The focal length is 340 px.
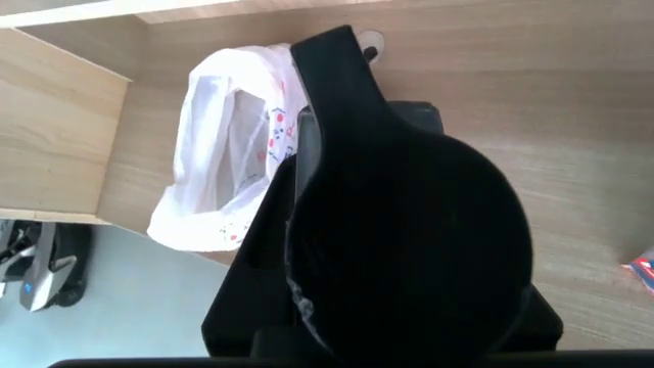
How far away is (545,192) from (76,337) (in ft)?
7.180

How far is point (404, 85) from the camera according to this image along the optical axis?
0.492 metres

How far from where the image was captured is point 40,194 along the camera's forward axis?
2.158 ft

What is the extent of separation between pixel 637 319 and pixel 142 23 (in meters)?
0.971

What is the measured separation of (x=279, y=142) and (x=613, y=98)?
41.0cm

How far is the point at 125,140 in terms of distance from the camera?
753mm

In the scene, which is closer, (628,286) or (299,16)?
(628,286)

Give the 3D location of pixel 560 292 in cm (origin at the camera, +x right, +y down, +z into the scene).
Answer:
(25.8, 12.2, 36.7)

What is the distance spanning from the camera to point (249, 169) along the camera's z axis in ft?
1.879

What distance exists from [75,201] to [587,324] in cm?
90.2

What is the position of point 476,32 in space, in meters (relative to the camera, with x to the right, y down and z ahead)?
(0.207, -0.208, 0.461)

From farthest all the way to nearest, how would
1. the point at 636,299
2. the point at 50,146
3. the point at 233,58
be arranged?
the point at 50,146 → the point at 233,58 → the point at 636,299

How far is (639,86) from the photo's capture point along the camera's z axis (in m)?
0.375

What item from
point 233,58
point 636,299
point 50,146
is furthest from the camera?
point 50,146

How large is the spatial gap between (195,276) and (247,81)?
4.105 feet

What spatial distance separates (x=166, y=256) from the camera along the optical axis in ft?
5.233

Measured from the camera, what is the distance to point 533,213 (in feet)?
1.284

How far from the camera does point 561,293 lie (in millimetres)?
366

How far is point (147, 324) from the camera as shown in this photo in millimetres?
1549

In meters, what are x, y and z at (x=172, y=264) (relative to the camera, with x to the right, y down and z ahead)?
(-0.731, 0.388, 1.572)

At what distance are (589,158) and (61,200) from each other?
91.2 centimetres

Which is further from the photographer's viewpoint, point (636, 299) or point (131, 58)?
point (131, 58)

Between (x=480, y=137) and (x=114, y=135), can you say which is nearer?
(x=480, y=137)
